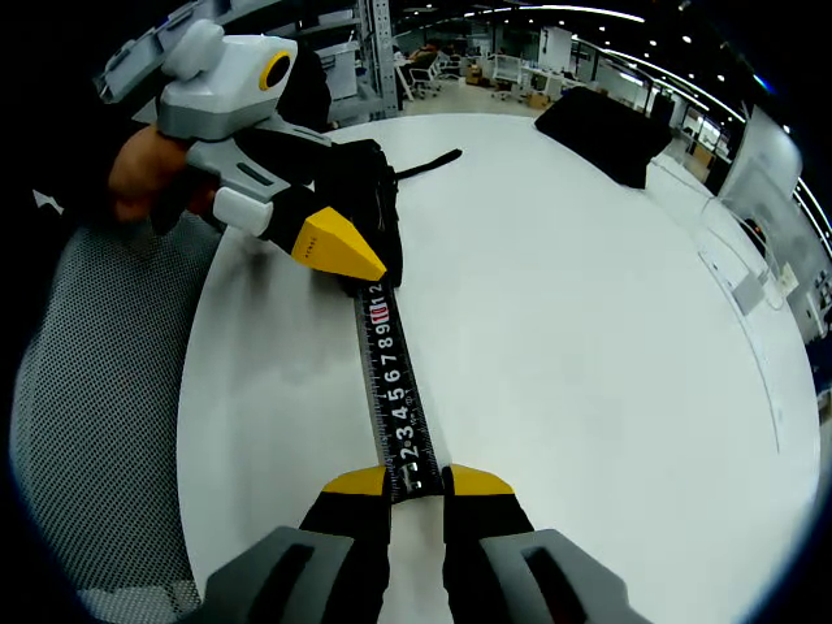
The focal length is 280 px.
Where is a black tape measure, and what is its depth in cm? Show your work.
Position in the image: (399, 423)
Edge pixels: (369, 398), (416, 386)
Size in pixels = sqrt((416 - 369)**2 + (398 - 386)**2) = 49 px
Physical size ~ 2.1 cm
Depth = focal length * physical size / size in pixels = 280 * 2.1 / 49 = 12.0 cm
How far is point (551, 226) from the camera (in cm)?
20.5
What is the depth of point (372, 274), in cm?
14.3
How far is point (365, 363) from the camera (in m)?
0.148
